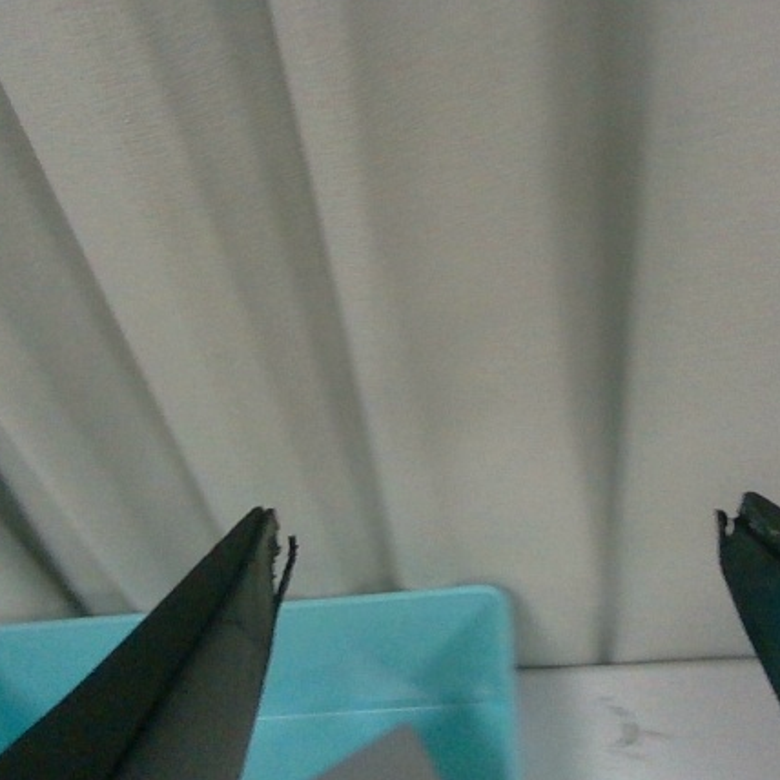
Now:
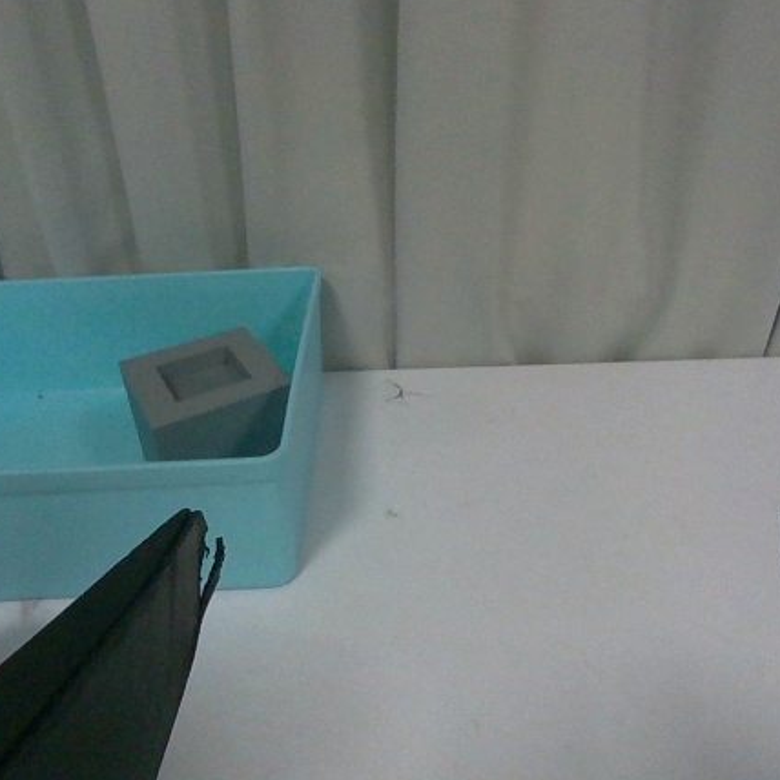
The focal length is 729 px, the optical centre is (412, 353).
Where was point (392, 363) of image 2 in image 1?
[606, 660]
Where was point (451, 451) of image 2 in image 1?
out of view
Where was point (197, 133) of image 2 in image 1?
[306, 449]
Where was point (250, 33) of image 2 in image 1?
[377, 332]
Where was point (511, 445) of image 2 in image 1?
out of view
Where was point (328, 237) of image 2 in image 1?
[514, 546]
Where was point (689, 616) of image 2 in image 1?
out of view
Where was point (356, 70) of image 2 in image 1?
[556, 347]
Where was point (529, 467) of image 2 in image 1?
out of view
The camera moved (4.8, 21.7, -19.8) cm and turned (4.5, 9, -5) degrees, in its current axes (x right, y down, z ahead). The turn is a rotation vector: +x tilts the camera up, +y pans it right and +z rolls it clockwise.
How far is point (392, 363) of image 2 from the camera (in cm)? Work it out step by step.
Same point in image 1: (606, 660)
Lens distortion: small
With the camera's turn undone = (606, 660) rotated by (-4.5, -9, 5) degrees = (462, 732)
Disparity in y = 732 - 363 = 369 px
Pixels from centre = 732 - 353 = 379 px
Depth = (focal length * move down - pixels from centre * move ahead) / disparity = (729 * 21.7 - 379 * (-19.8)) / 369 = (15819.3 - (-7504.2)) / 369 = 23323.5 / 369 = 63.2 cm
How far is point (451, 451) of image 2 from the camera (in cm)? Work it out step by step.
Same point in image 1: out of view, so can't triangulate
Depth ≈ 53.3 cm
